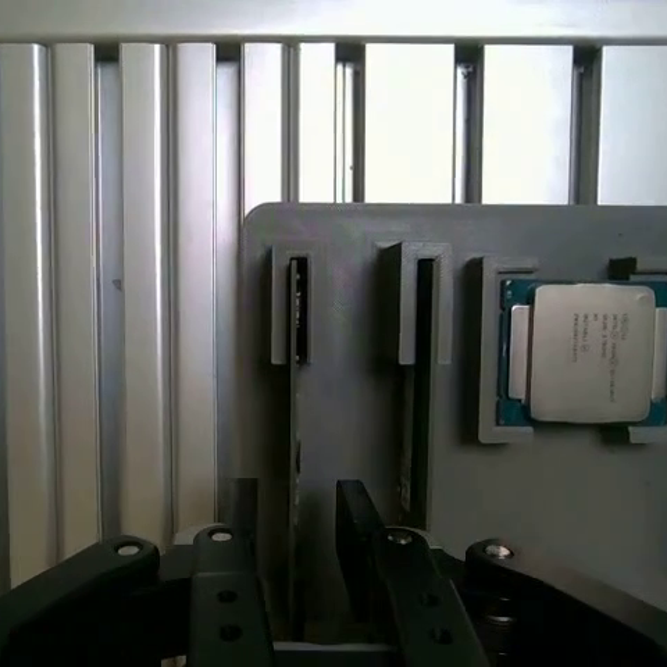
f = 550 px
1. If I poke the left side of the ram, as seen in the image, does it move closer to the processor chip at (588, 350)?
yes
2. Would the claim 'the processor chip at (588, 350) sits to the left of the ram from the camera's view' be accurate?
no
